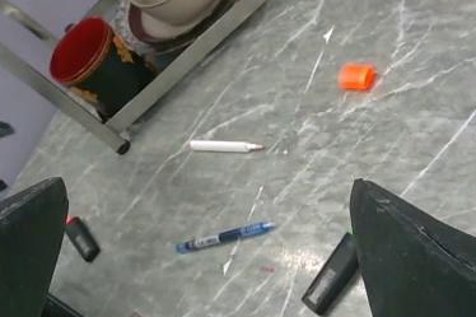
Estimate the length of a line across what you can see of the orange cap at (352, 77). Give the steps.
Physical span ≈ 3.6 cm
Edge pixels: (339, 77), (373, 77)
Apparent span = 373 - 339 = 34 px
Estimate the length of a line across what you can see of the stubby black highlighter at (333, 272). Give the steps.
Physical span ≈ 2.5 cm
Edge pixels: (324, 266), (349, 283)
Apparent span = √((349 - 324)² + (283 - 266)²) = 30 px
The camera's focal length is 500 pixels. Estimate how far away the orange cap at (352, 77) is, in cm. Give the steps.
Distance from the camera = focal length × physical span / apparent span = 500 × 3.6 / 34 = 52.9 cm
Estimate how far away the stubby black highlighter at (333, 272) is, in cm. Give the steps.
Distance from the camera = focal length × physical span / apparent span = 500 × 2.5 / 30 = 41.7 cm
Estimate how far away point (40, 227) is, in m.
0.129
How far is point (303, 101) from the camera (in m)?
0.574
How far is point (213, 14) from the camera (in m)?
0.696
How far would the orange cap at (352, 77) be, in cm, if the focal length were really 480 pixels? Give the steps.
Distance from the camera = focal length × physical span / apparent span = 480 × 3.6 / 34 = 50.8 cm
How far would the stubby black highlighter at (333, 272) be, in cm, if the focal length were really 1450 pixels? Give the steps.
Distance from the camera = focal length × physical span / apparent span = 1450 × 2.5 / 30 = 120.8 cm
